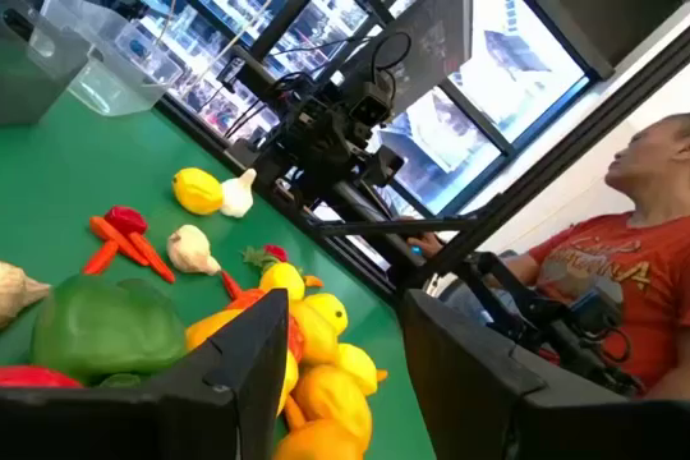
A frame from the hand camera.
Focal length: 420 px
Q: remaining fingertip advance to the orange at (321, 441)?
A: 0.135 m
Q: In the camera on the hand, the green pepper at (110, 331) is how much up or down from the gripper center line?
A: 0.058 m down
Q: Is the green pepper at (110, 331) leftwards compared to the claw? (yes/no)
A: Yes
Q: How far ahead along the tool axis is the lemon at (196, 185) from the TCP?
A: 0.379 m
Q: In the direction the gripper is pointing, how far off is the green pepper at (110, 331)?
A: 0.075 m
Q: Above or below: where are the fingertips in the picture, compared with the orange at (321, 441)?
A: Above
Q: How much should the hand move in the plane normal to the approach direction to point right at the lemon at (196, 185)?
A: 0.131 m to the left / 0.057 m down
